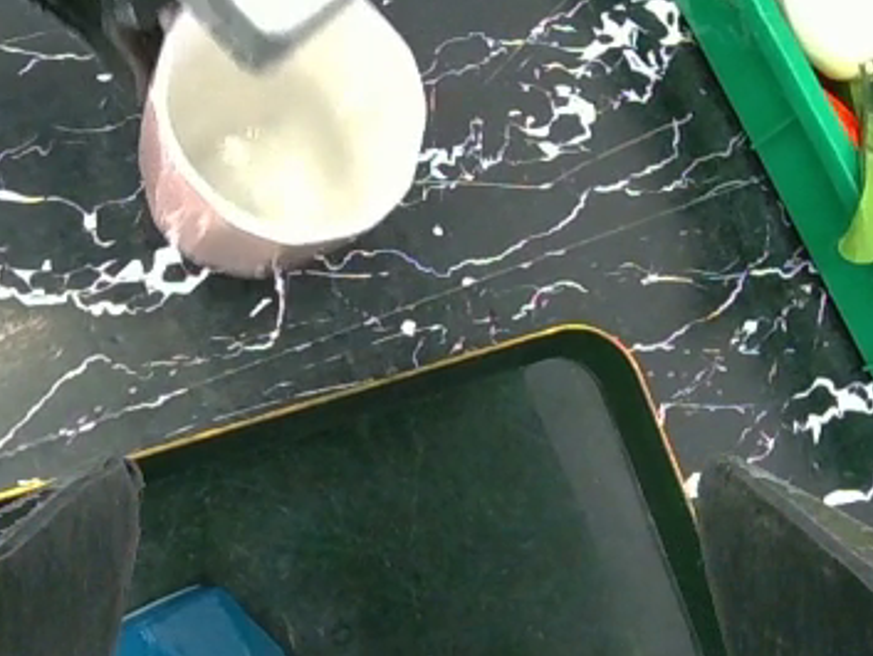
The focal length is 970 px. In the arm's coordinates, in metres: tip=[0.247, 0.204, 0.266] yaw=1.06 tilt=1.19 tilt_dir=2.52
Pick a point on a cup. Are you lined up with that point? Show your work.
Cup: pixel (278, 164)
Where the gripper would land if lowered straight down: (253, 597)
Gap right in the picture ≈ -0.006 m, ignoring height (the point only appears right of the landing spot because of the viewpoint)
Gap up in the picture ≈ 0.144 m
Picture right, in the arm's axes = (cos(yaw), sin(yaw)) = (cos(1.06), sin(1.06)) = (0.489, 0.872)
Picture up, in the arm's axes = (-sin(yaw), cos(yaw)) = (-0.872, 0.489)
Move = gap right * picture right + gap up * picture up = -0.006 * (0.489, 0.872) + 0.144 * (-0.872, 0.489) = (-0.129, 0.065) m
New position = tip + move = (0.247, 0.204) + (-0.129, 0.065) = (0.118, 0.269) m
Distance to move = sqrt((-0.129)^2 + 0.065^2) = 0.144 m
Lined up (within 0.02 m)? 0.144 >= 0.02, so no
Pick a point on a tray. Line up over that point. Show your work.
Tray: pixel (458, 535)
Where the gripper would land if lowered straight down: (253, 597)
Gap right in the picture ≈ 0.085 m
Gap up in the picture ≈ 0.027 m
Picture right, in the arm's axes = (cos(yaw), sin(yaw)) = (cos(1.06), sin(1.06)) = (0.489, 0.872)
Picture up, in the arm's axes = (-sin(yaw), cos(yaw)) = (-0.872, 0.489)
Move = gap right * picture right + gap up * picture up = 0.085 * (0.489, 0.872) + 0.027 * (-0.872, 0.489) = (0.018, 0.087) m
New position = tip + move = (0.247, 0.204) + (0.018, 0.087) = (0.265, 0.291) m
Distance to move = sqrt(0.018^2 + 0.087^2) = 0.089 m
Lined up before moving (within 0.02 m)? 0.089 >= 0.02, so no
